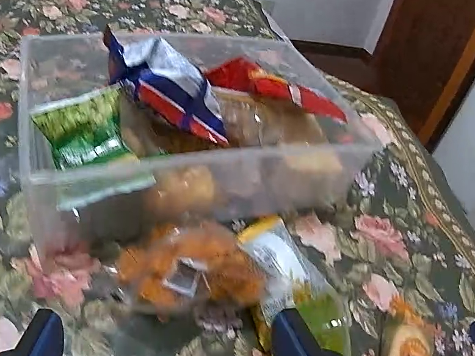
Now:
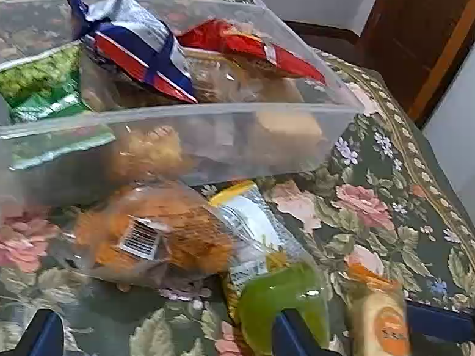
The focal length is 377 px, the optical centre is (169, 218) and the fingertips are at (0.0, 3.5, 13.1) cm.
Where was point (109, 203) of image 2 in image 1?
[151, 242]
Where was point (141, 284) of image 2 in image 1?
[179, 316]
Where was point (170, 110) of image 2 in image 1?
[206, 155]
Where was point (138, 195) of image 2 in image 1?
[178, 236]
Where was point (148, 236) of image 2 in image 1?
[189, 274]
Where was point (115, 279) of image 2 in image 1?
[156, 312]
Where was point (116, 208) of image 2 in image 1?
[159, 249]
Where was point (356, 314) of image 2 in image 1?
[386, 346]
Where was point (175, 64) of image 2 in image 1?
[209, 108]
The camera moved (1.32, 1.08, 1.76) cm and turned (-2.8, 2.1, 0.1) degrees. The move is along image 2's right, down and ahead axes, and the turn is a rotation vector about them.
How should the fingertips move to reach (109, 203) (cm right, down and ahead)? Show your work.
Match in image 1: (151, 242)
Lens distortion: small
Corrected for the turn = (151, 242) rotated by (2.8, -2.1, -0.1) degrees = (137, 224)
Shift in x = 137 - 109 = 28 px
Pixels from centre = 137 - 169 = -32 px
Depth = (focal length * move right - pixels from centre * move ahead) / shift = (377 * 1.32 - (-32) * 1.76) / 28 = (497.64 - (-56.32)) / 28 = 553.96 / 28 = 19.8 cm
Right of the camera = (x - centre x) * depth / focal length = (109 - 169) * 19.8 / 377 = -3.2 cm
Down from the camera = (y - centre y) * depth / focal length = (203 - 218) * 19.8 / 377 = -0.8 cm
From the fingertips = (right, down, depth) - fingertips = (-3.2, -0.8, 19.8) - (0.0, 3.5, 13.1) = (-3.2, -4.3, 6.7) cm
Between the fingers? no
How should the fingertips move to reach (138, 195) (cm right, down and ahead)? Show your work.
Match in image 1: (178, 236)
Lens distortion: small
Corrected for the turn = (178, 236) rotated by (2.8, -2.1, -0.1) degrees = (164, 218)
Shift in x = 164 - 138 = 26 px
Pixels from centre = 164 - 169 = -5 px
Depth = (focal length * move right - pixels from centre * move ahead) / shift = (377 * 1.32 - (-5) * 1.76) / 26 = (497.64 - (-8.8)) / 26 = 506.44 / 26 = 19.5 cm
Right of the camera = (x - centre x) * depth / focal length = (138 - 169) * 19.5 / 377 = -1.6 cm
Down from the camera = (y - centre y) * depth / focal length = (195 - 218) * 19.5 / 377 = -1.2 cm
From the fingertips = (right, down, depth) - fingertips = (-1.6, -1.2, 19.5) - (0.0, 3.5, 13.1) = (-1.6, -4.7, 6.4) cm
Between the fingers? no
